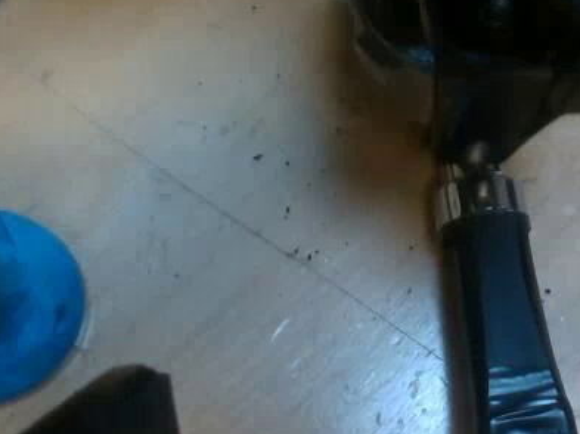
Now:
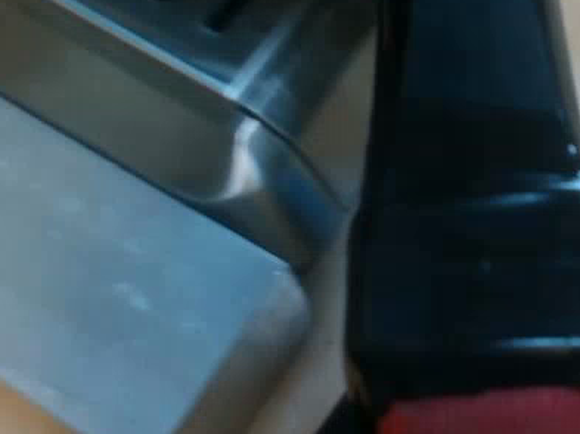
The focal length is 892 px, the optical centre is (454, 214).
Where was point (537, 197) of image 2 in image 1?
moved
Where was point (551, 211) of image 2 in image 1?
moved
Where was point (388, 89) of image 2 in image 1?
moved
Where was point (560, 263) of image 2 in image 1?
moved
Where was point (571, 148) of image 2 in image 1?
moved
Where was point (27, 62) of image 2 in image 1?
out of view
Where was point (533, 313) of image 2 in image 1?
moved
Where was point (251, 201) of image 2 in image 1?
out of view
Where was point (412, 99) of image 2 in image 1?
moved
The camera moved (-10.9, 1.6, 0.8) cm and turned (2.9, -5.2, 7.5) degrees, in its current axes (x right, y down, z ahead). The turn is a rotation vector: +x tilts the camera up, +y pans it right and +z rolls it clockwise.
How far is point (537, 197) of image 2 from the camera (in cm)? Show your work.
Match in image 1: it moved, so can't triangulate
Depth ≈ 8.7 cm
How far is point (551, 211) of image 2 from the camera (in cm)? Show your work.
Match in image 1: it moved, so can't triangulate
Depth ≈ 8.6 cm
